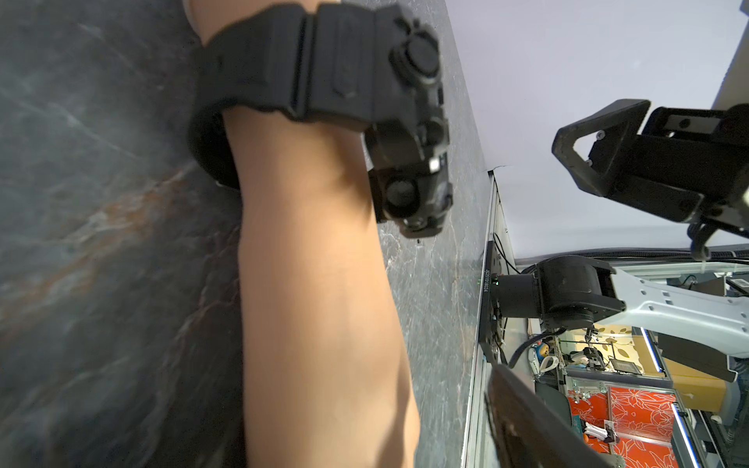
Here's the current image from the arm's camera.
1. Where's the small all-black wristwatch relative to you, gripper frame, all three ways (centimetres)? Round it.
1 to the left / 9 up / 1 forward
